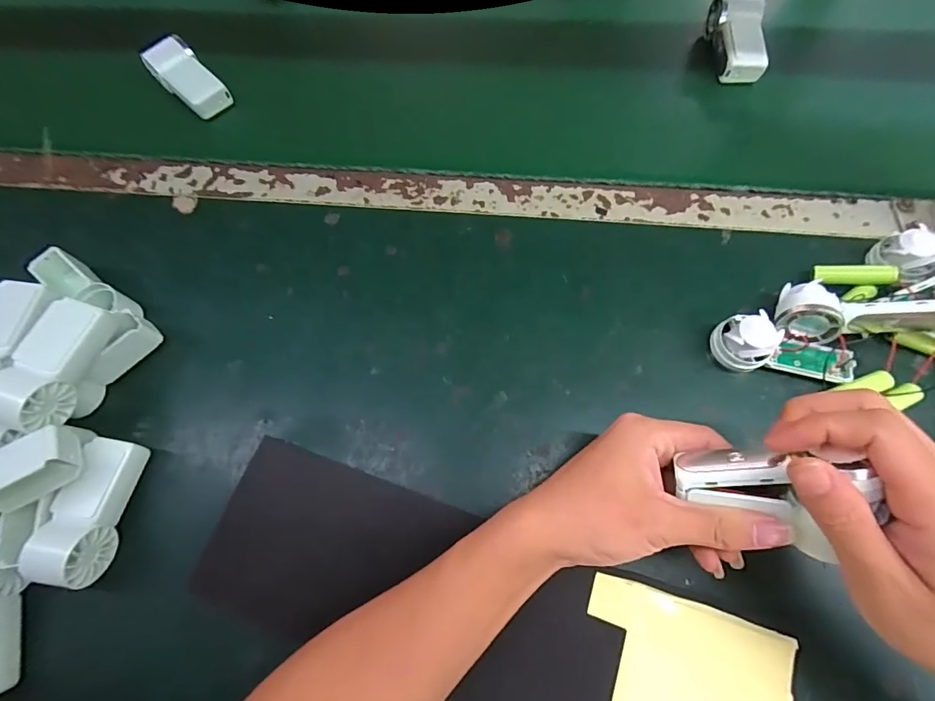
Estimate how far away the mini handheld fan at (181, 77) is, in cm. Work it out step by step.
Edge pixels: (154, 44), (219, 113)
Actual size ≈ 10.1 cm
Apparent size = √((219 - 154)² + (113 - 44)²) = 95 px
Focal length ≈ 450 px
Distance = focal length · actual size / apparent size = 450 · 10.1 / 95 = 47.8 cm
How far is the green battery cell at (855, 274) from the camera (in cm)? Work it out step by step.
Edge pixels: (812, 275), (899, 274)
Actual size ≈ 6.6 cm
Apparent size = √((899 - 812)² + (275 - 274)²) = 87 px
Distance = focal length · actual size / apparent size = 450 · 6.6 / 87 = 34.1 cm
